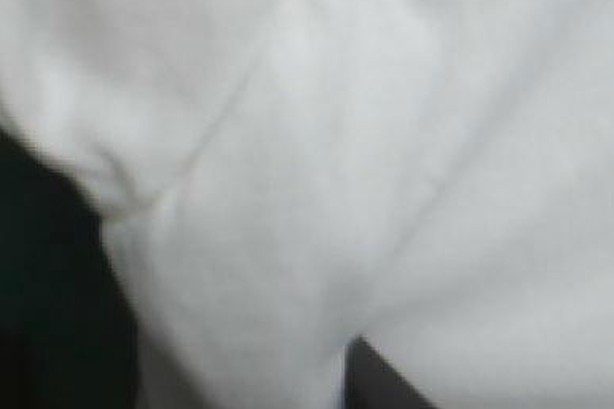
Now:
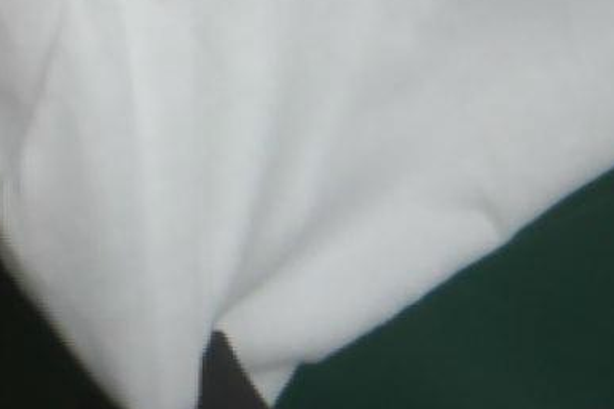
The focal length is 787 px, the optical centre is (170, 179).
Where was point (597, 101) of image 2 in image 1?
out of view
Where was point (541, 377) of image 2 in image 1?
out of view
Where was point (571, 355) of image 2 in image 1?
out of view
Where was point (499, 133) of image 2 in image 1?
out of view
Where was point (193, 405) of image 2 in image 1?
on the gripper
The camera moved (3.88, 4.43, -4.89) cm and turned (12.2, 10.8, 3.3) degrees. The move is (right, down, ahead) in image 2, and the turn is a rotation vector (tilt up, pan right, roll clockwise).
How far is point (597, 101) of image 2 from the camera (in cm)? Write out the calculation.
In image 1: out of view, so can't triangulate
Estimated depth ≈ 17.2 cm
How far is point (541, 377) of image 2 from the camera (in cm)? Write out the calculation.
In image 1: out of view, so can't triangulate
Estimated depth ≈ 19.4 cm
